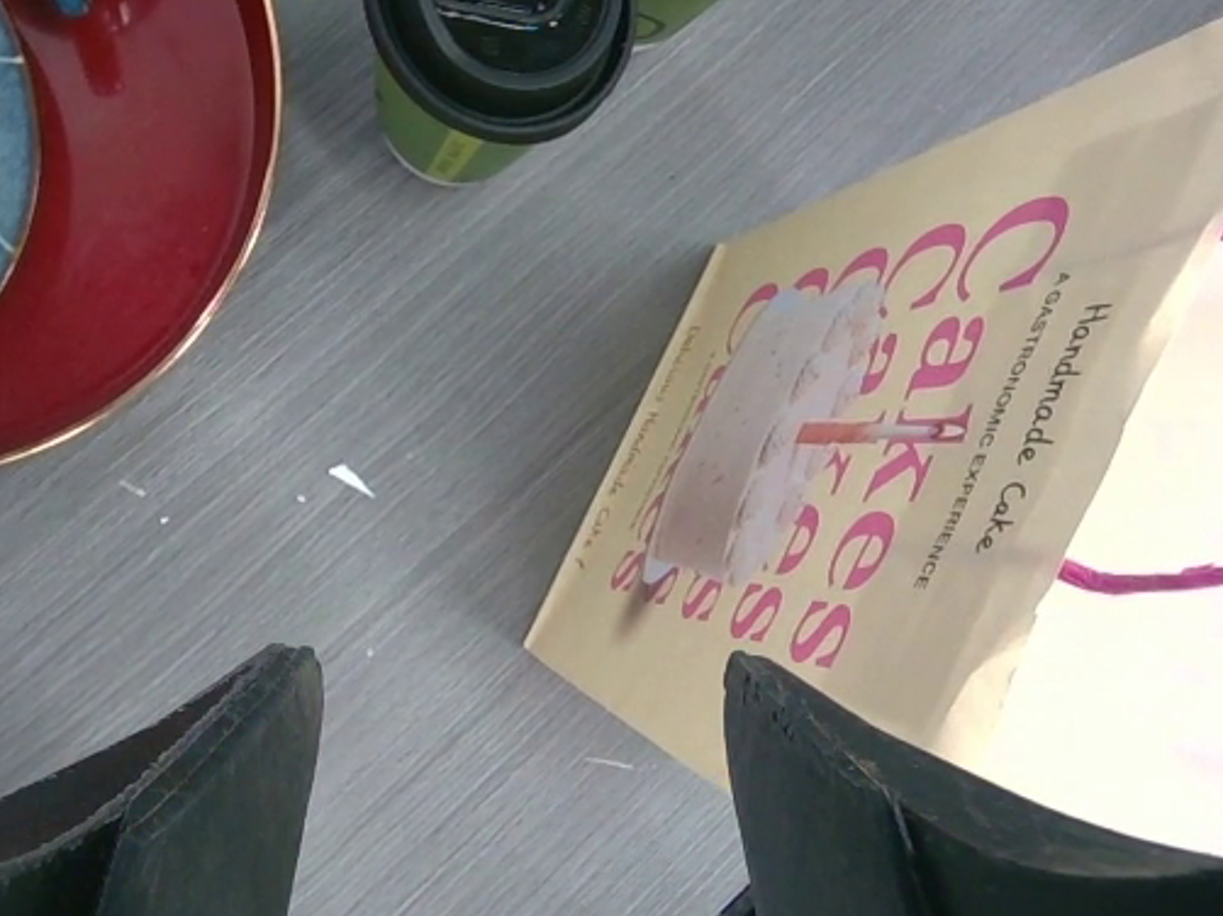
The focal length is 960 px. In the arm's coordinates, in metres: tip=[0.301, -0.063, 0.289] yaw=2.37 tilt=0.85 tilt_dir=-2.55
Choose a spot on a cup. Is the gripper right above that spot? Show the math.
Cup: pixel (498, 52)
Going straight down, the gripper lands at: (377, 562)
Error right in the image ≈ 0.028 m
Error up in the image ≈ 0.166 m
Image right, in the arm's axes = (cos(yaw), sin(yaw)) = (cos(2.37), sin(2.37)) = (-0.717, 0.697)
Image up, in the arm's axes = (-sin(yaw), cos(yaw)) = (-0.697, -0.717)
Move = error right × image right + error up × image up = 0.028 × (-0.717, 0.697) + 0.166 × (-0.697, -0.717) = (-0.136, -0.100) m
New position = tip + move = (0.301, -0.063) + (-0.136, -0.100) = (0.165, -0.163) m
Distance to move = √((-0.136)² + (-0.100)²) = 0.169 m
Lined up (within 0.02 m)? 0.169 ≥ 0.02, so no
